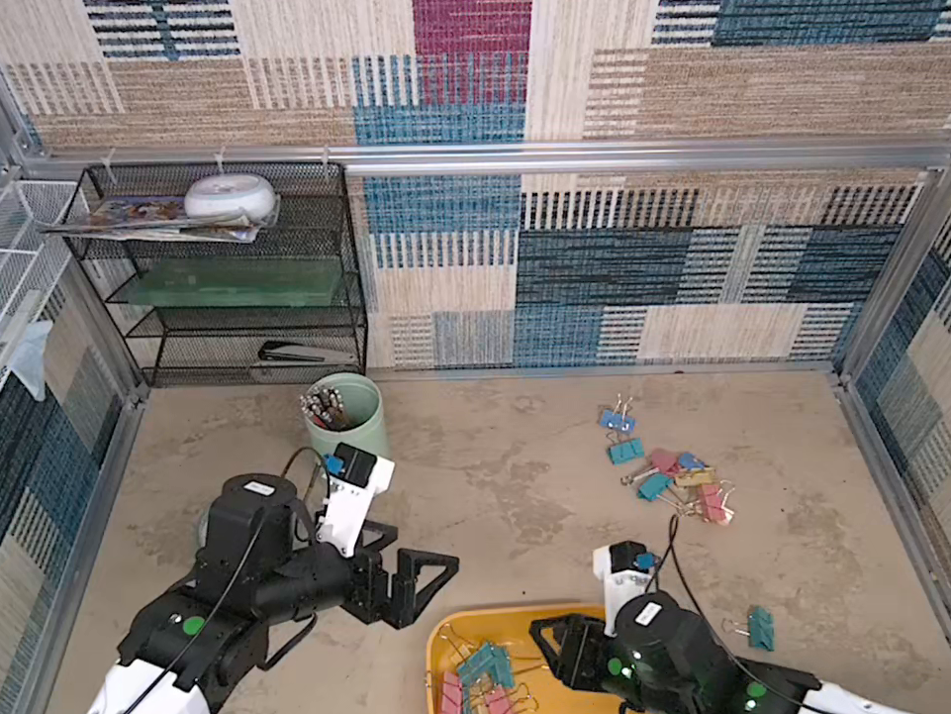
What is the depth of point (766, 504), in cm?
106.9
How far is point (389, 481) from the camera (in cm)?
66.3
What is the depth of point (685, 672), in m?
0.604
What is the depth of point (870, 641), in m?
0.935
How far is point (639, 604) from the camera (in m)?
0.635
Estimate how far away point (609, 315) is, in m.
1.191
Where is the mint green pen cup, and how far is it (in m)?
(363, 427), 0.963 m
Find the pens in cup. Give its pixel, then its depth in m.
(324, 405), 0.954 m
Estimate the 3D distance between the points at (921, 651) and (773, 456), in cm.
32.0
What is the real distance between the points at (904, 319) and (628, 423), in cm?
43.6
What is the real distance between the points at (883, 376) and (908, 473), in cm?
16.1
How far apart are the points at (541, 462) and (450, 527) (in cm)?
17.3
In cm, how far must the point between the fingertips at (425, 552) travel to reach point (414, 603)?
8.1
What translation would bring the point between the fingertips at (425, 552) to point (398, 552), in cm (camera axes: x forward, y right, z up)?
-9.3, -1.8, 1.3
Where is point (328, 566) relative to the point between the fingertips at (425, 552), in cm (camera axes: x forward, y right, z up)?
-9.4, -7.7, 0.1
